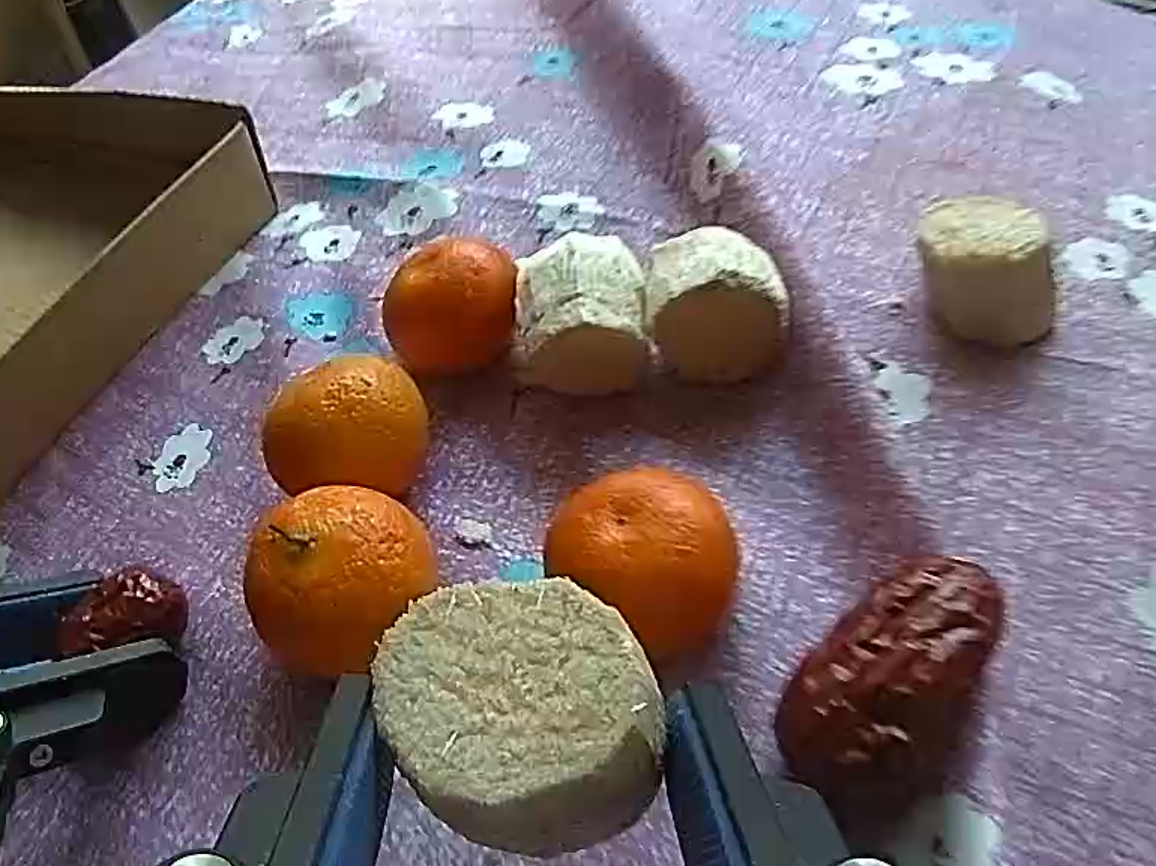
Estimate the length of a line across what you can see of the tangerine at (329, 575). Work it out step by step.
True size ≈ 3.6 cm
Edge pixels: (270, 650), (391, 499)
Apparent size = √((391 − 270)² + (650 − 499)²) = 193 px
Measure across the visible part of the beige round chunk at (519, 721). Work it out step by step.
True size ≈ 3.4 cm
Edge pixels: (508, 584), (530, 855)
Apparent size = √((530 − 508)² + (855 − 584)²) = 272 px
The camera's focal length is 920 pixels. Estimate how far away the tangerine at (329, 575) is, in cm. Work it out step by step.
Distance from the camera = focal length × true size / apparent size = 920 × 3.6 / 193 = 17.2 cm
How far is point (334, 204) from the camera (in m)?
0.287
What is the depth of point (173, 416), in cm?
23.9
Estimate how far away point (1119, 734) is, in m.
0.132
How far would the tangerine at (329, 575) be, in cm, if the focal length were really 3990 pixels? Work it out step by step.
Distance from the camera = focal length × true size / apparent size = 3990 × 3.6 / 193 = 74.4 cm
